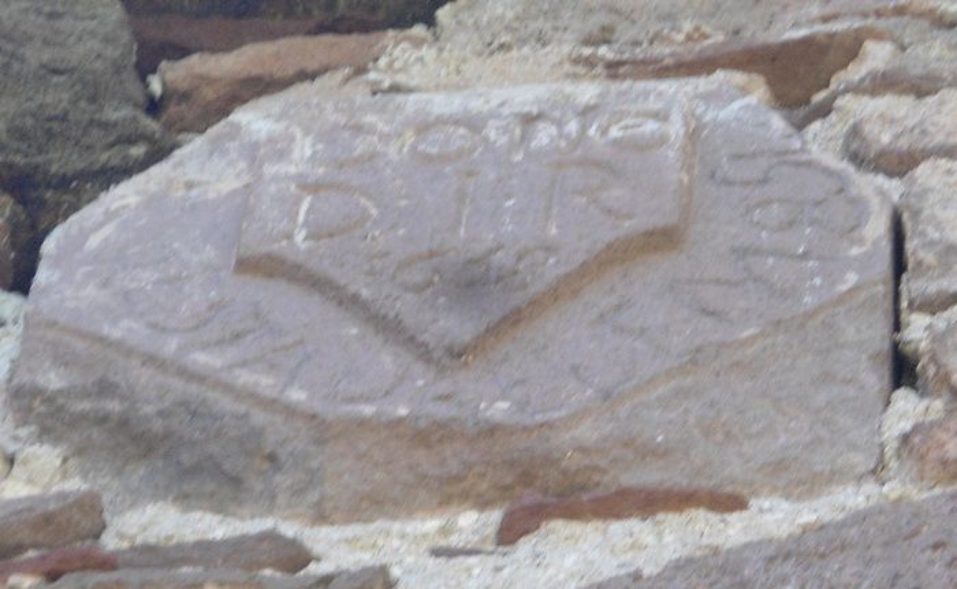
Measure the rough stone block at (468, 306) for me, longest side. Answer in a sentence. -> In real life, the rough stone block at (468, 306) is about 0.58 m long.
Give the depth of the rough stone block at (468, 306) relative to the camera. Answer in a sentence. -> In camera coordinates, the rough stone block at (468, 306) has a depth of 1.69 m.
